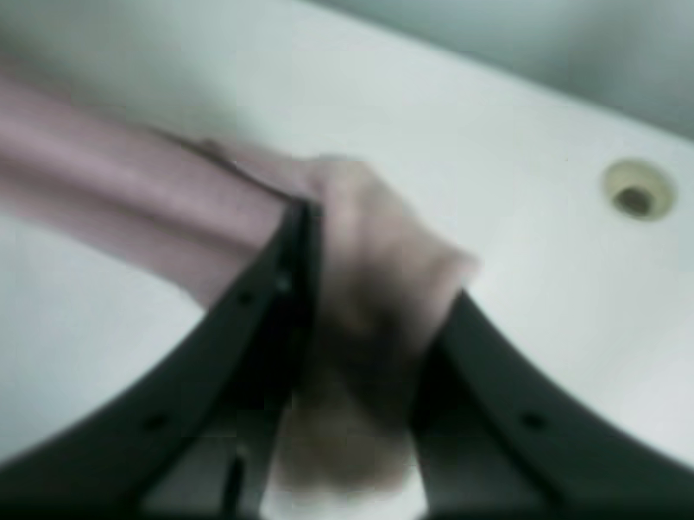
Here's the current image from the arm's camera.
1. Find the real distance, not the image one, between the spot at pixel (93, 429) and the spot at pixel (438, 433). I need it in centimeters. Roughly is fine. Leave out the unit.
5
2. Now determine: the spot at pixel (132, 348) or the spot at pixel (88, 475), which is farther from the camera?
spot at pixel (132, 348)
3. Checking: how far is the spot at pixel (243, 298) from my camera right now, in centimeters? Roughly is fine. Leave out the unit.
9
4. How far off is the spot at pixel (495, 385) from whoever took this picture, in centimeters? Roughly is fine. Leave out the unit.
7
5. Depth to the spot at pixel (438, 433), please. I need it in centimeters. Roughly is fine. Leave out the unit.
8
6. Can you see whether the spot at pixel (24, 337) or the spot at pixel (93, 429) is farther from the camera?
spot at pixel (24, 337)
